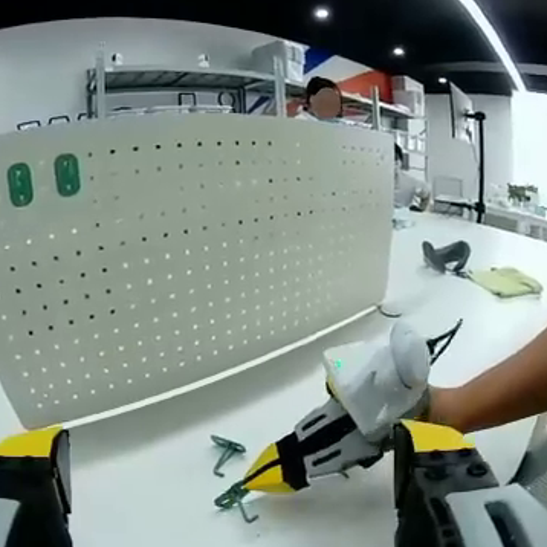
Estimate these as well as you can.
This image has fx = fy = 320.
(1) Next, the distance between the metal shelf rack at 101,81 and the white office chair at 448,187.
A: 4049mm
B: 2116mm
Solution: A
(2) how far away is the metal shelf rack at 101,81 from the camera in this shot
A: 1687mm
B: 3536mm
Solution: A
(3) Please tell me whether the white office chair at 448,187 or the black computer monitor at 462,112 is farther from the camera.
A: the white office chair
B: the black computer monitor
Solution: A
